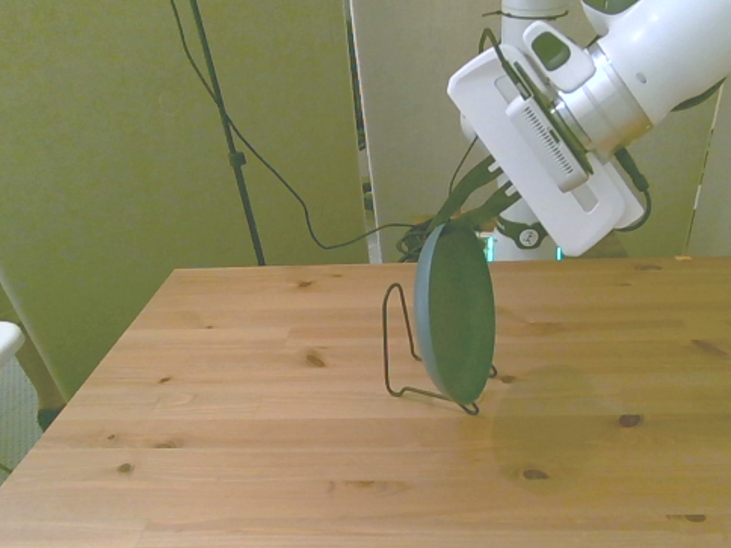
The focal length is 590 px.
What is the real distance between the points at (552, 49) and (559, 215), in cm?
14.0
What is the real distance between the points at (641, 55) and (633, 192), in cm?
11.7
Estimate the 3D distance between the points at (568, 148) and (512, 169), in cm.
5.3
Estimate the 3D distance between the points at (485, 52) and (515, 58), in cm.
2.8
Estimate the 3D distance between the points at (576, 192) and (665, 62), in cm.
12.5
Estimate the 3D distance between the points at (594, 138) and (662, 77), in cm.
6.6
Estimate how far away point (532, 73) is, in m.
0.500
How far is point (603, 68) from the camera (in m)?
0.471
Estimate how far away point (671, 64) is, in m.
0.455
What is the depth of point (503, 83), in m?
0.521
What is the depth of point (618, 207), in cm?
52.3
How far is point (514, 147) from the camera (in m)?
0.534
